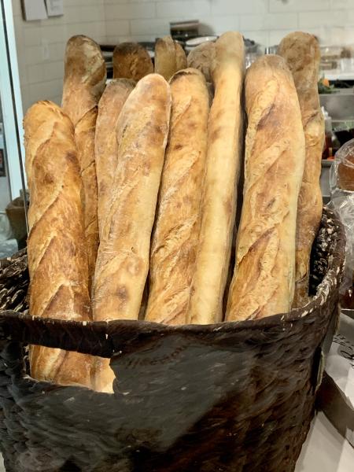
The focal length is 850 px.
How far is the stack of baguettes from me, looking through this camera?
[A] 4458mm [B] 1143mm [C] 2257mm
=> [B]
From the stack of baguettes @ (172, 189), how far is the baguette @ (130, 208)?
[A] 41mm [B] 69mm
=> [B]
ok so point (108, 101) and point (222, 383), which one is further away from the camera in this shot
[A] point (222, 383) [B] point (108, 101)
=> [B]
Is it point (293, 327) or point (152, 278) that's closer to the camera?
[A] point (152, 278) [B] point (293, 327)
=> [B]
Compute the depth of the baguette @ (130, 208) in camera coordinates.
[A] 1110mm [B] 779mm
=> [A]
How far is point (152, 278) to point (293, 327)?
[A] 59mm [B] 253mm [C] 123mm
=> [B]
